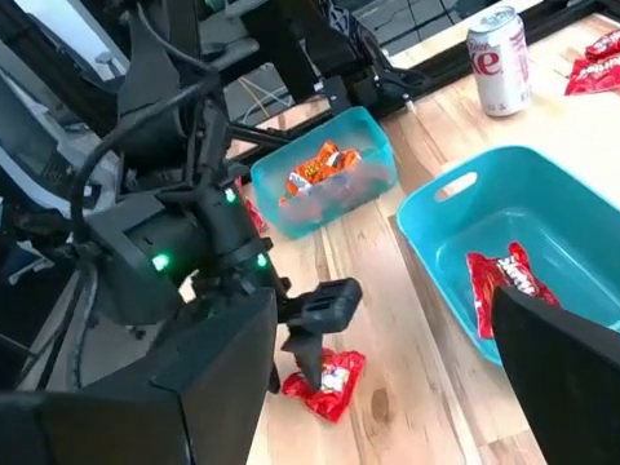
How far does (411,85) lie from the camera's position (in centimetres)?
65.7

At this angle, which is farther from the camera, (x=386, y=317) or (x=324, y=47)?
(x=324, y=47)

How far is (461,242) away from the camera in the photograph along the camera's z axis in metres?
0.431

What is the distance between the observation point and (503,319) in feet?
0.313

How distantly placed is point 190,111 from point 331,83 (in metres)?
0.428

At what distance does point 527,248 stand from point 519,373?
1.138ft

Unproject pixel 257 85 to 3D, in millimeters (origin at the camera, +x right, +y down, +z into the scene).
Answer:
(-363, -1043, 3025)

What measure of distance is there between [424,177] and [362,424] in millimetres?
309

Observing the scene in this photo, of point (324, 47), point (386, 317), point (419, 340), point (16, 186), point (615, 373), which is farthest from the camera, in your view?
point (16, 186)

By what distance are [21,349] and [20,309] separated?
19.5cm

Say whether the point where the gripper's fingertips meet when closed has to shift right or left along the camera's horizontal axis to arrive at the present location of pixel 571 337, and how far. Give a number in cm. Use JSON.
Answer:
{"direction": "right", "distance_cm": 2.5}

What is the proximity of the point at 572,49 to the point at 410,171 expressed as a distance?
0.973 feet

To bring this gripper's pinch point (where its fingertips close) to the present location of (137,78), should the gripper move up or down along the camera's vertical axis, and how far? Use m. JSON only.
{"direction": "up", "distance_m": 0.132}

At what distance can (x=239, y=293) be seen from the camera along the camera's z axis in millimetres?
334

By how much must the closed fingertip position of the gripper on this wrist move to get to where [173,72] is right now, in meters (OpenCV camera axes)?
(-0.118, -0.132, 0.201)

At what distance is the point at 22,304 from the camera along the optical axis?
7.297 ft

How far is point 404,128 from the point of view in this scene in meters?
0.620

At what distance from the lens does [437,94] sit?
2.096ft

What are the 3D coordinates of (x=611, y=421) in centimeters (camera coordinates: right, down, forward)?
(4.7, 3.0, 6.0)

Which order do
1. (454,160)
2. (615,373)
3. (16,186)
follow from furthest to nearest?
(16,186) → (454,160) → (615,373)

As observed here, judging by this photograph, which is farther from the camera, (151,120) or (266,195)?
(266,195)

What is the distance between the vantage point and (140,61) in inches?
12.62

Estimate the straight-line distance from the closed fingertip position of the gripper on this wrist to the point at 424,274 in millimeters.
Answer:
342

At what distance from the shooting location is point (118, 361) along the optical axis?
6.269 feet

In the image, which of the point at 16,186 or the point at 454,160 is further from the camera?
the point at 16,186

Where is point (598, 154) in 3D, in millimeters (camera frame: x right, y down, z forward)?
(313, -85, 424)

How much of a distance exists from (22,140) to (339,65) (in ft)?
5.128
